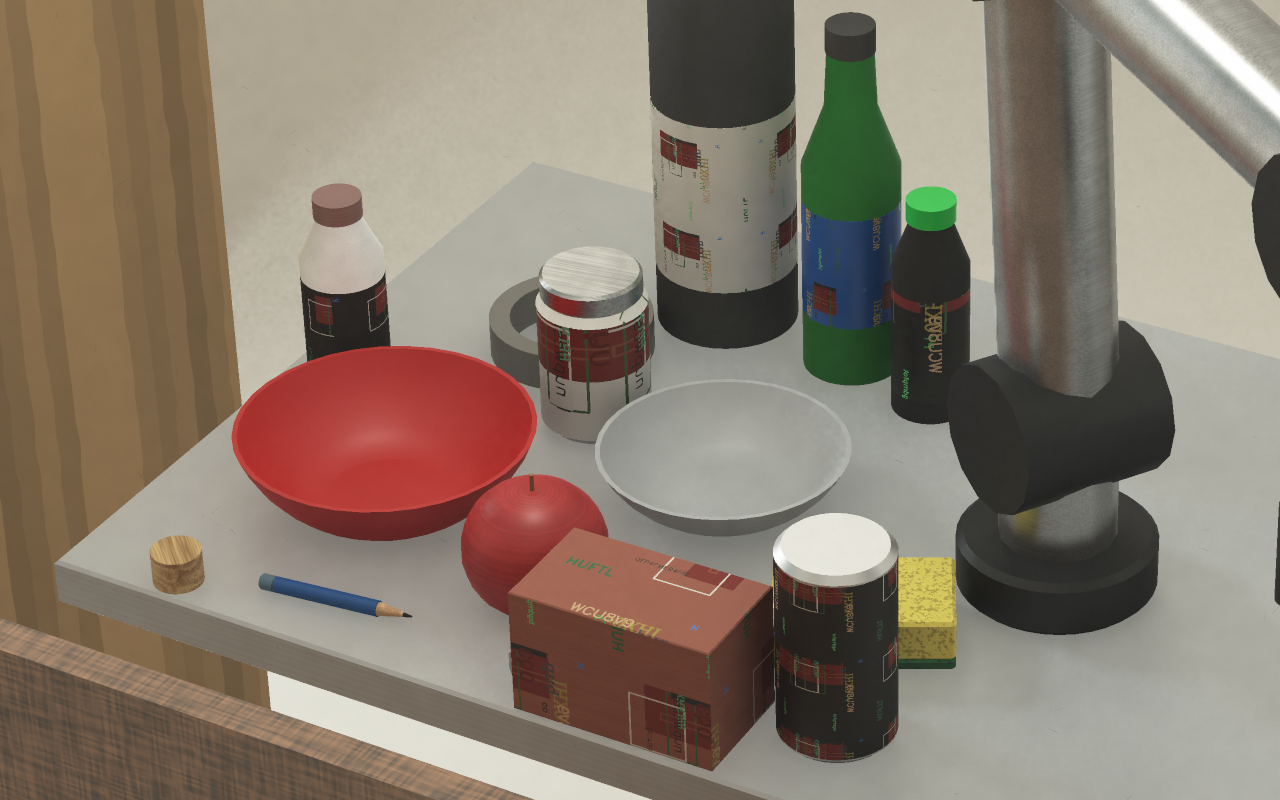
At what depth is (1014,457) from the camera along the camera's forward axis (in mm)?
2357

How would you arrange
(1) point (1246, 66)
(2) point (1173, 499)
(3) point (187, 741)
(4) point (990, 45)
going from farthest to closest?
(2) point (1173, 499), (4) point (990, 45), (1) point (1246, 66), (3) point (187, 741)

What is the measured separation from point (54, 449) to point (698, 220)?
1.852ft

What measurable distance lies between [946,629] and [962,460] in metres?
0.102

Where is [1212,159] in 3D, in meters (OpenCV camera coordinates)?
(0.563, -0.237, 4.278)

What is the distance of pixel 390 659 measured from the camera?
2.414 m

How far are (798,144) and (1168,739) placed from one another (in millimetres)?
2051

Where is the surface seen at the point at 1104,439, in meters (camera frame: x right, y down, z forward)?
(0.252, 0.021, 2.364)

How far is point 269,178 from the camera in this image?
14.125ft

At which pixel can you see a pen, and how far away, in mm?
[328, 596], 2453 mm

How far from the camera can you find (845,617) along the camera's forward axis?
2.265 metres

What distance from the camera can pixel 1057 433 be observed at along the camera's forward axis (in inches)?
92.48

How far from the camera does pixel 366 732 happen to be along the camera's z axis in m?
3.530

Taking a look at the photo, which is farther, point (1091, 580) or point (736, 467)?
point (736, 467)

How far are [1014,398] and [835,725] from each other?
0.204m

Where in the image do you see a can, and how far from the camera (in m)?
[836, 637], 2.272 m

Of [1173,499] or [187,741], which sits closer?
[187,741]

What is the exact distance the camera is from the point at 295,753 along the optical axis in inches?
74.42

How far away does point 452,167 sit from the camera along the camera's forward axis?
14.148 feet
